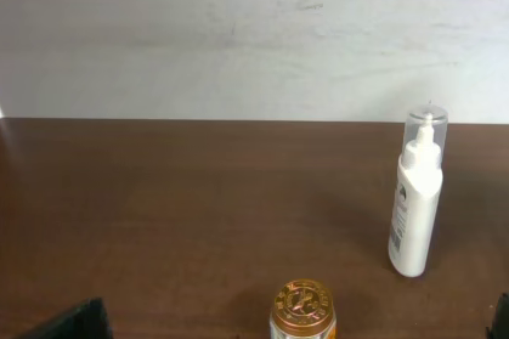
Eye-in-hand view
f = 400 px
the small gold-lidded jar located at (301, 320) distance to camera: 24.8 centimetres.
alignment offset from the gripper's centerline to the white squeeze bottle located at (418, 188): 8.3 centimetres right / 6.5 centimetres down.
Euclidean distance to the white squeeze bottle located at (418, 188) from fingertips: 21.8 centimetres.
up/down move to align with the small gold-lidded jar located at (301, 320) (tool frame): 11.8 centimetres down.
